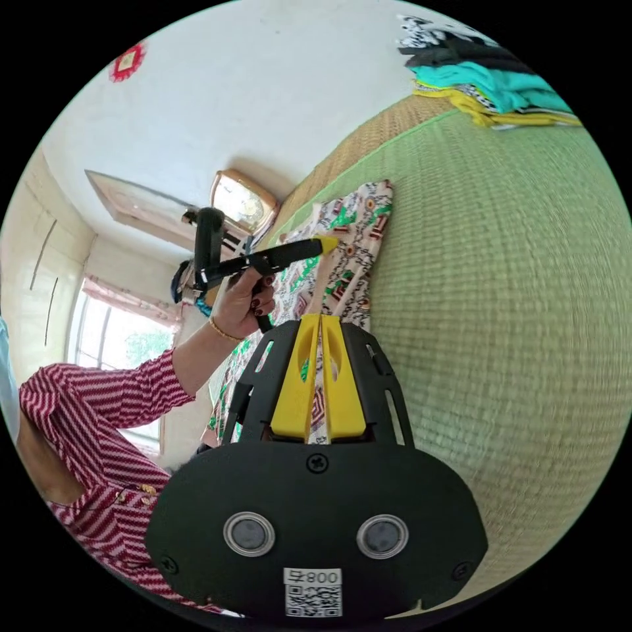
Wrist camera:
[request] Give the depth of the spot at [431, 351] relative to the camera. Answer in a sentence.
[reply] Looking through the camera, the spot at [431, 351] is about 11.8 centimeters away.
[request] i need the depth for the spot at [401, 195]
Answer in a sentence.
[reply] Measured from the camera, the spot at [401, 195] is 18.1 centimeters away.
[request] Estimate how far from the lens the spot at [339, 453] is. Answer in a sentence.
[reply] In camera coordinates, the spot at [339, 453] has a depth of 4.7 centimeters.
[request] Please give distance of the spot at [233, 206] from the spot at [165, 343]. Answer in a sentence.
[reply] The vector from the spot at [233, 206] to the spot at [165, 343] has a length of 277.1 centimeters.
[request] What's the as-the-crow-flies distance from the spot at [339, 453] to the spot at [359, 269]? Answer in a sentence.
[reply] The estimated distance from the spot at [359, 269] to the spot at [339, 453] is 18.4 centimeters.
